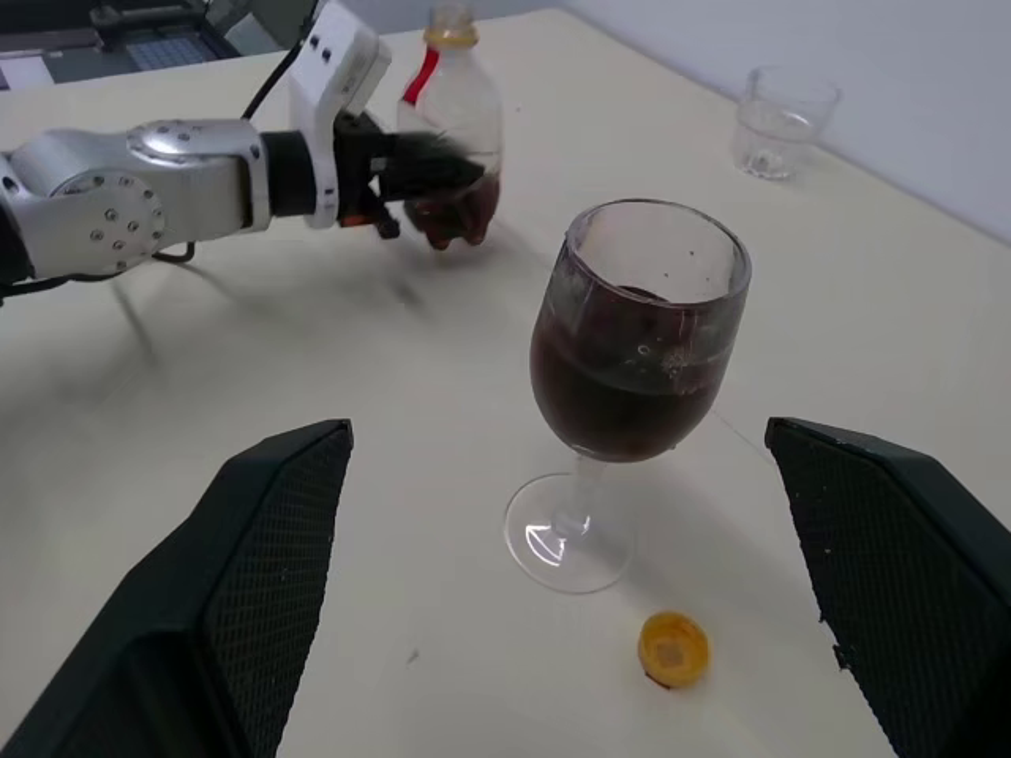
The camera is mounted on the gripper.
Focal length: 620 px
Suppose the image is a map with north at the top. Is the bottle at 451,101 north of the yellow cap at 672,640?
Answer: yes
If image x increased to the left instead, would the x of the drink minus the x of the bottle at 451,101 be positive or negative?
Answer: negative
If the yellow cap at 672,640 were moved halfway toward the bottle at 451,101, would it then be left of the bottle at 451,101 in the camera's view?
Answer: no
If a flash went off at the camera, which object would its light reach first, the bottle at 451,101 or the drink?
Answer: the drink
If only the left half of the picture were blacked out, would the yellow cap at 672,640 be mostly blacked out too?
Answer: no
